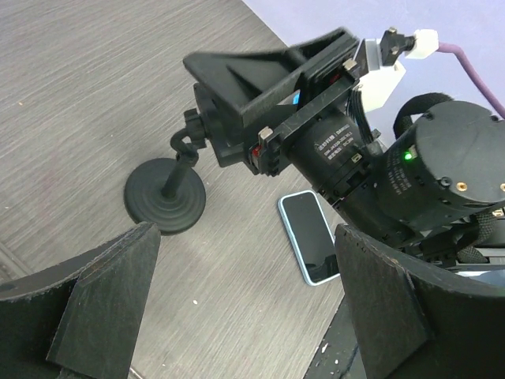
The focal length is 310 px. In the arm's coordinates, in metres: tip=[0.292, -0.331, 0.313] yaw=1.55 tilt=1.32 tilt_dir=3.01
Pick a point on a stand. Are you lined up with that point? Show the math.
Stand: at (166, 195)
Spot straight below the gripper: (157, 290)
Offset right in the picture ≈ -0.006 m (measured parallel to the ground, though from here the point appears right of the landing spot)
Offset up in the picture ≈ 0.123 m
Picture right, in the arm's axes = (cos(yaw), sin(yaw)) = (cos(1.55), sin(1.55)) = (0.021, 1.000)
Picture up, in the arm's axes = (-sin(yaw), cos(yaw)) = (-1.000, 0.021)
Move = offset right × picture right + offset up × picture up = -0.006 × (0.021, 1.000) + 0.123 × (-1.000, 0.021) = (-0.123, -0.003) m
Target = tip + move = (0.292, -0.331) + (-0.123, -0.003) = (0.169, -0.334) m
Length of the move = √((-0.123)² + (-0.003)²) = 0.123 m
Lined up (within 0.02 m)? 0.123 ≥ 0.02, so no
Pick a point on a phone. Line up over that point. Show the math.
Phone: at (309, 233)
Spot straight below the gripper: (157, 290)
Offset right in the picture ≈ 0.232 m
Offset up in the picture ≈ 0.098 m
Picture right, in the arm's axes = (cos(yaw), sin(yaw)) = (cos(1.55), sin(1.55)) = (0.021, 1.000)
Picture up, in the arm's axes = (-sin(yaw), cos(yaw)) = (-1.000, 0.021)
Move = offset right × picture right + offset up × picture up = 0.232 × (0.021, 1.000) + 0.098 × (-1.000, 0.021) = (-0.093, 0.234) m
Target = tip + move = (0.292, -0.331) + (-0.093, 0.234) = (0.199, -0.097) m
Length of the move = √((-0.093)² + 0.234²) = 0.252 m
Lined up to begin with (within 0.02 m)? 0.252 ≥ 0.02, so no
